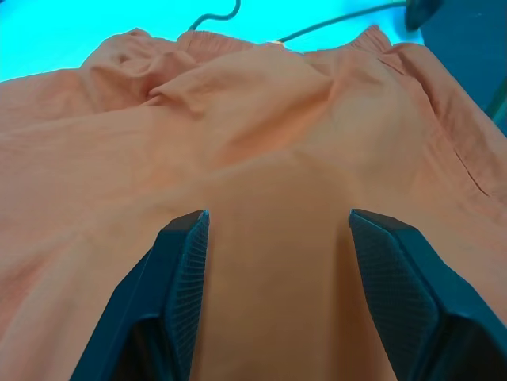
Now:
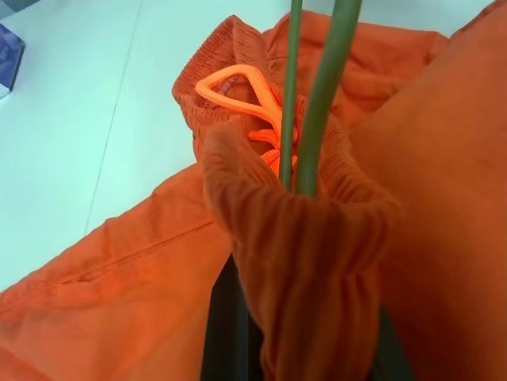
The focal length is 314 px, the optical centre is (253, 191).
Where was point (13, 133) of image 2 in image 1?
out of view
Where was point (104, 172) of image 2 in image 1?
out of view
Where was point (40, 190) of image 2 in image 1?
out of view
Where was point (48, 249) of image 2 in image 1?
out of view
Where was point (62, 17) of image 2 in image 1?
out of view
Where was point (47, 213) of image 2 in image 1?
out of view
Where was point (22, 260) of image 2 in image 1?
out of view
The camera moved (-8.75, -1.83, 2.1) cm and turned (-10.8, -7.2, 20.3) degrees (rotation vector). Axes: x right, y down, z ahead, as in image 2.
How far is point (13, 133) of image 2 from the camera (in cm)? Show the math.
Match in image 1: out of view, so can't triangulate
Estimated depth ≈ 38.5 cm
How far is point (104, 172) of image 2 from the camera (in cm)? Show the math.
Match in image 1: out of view, so can't triangulate
Estimated depth ≈ 27.5 cm
